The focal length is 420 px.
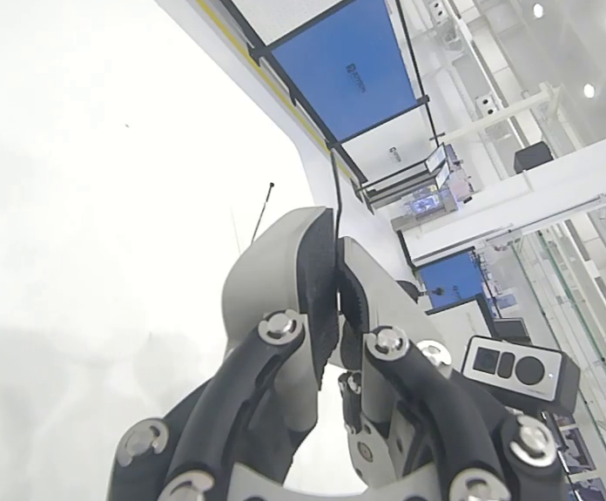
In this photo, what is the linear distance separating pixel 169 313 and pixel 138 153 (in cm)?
14.0

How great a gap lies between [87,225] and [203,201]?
151mm

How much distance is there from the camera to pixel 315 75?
110.29 inches

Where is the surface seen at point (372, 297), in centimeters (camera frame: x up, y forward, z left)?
(-1.3, 10.8, -1.9)

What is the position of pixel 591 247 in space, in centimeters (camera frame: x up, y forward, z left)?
(3.7, 455.0, -352.1)

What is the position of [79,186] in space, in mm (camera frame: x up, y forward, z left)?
(45, 281, 153)

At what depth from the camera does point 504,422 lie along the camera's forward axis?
2.93 inches

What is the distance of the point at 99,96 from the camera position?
325 millimetres

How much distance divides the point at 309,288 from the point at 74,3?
1.189ft

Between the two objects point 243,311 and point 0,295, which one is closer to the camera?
point 243,311

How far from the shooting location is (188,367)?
1.049 feet

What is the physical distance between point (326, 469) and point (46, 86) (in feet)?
1.463

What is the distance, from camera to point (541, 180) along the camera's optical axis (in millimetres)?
3260

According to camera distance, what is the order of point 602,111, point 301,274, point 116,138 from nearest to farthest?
point 301,274
point 116,138
point 602,111

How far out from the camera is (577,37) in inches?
146.25

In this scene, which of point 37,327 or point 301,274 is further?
point 37,327

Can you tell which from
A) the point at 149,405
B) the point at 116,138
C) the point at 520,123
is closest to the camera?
the point at 149,405

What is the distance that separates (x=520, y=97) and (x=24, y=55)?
547.1 centimetres

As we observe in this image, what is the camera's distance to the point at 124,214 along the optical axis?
31.0 cm

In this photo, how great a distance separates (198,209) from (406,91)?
3221 mm

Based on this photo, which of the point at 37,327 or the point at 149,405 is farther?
the point at 149,405

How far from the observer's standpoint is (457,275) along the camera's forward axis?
4.000m

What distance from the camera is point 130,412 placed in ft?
0.854
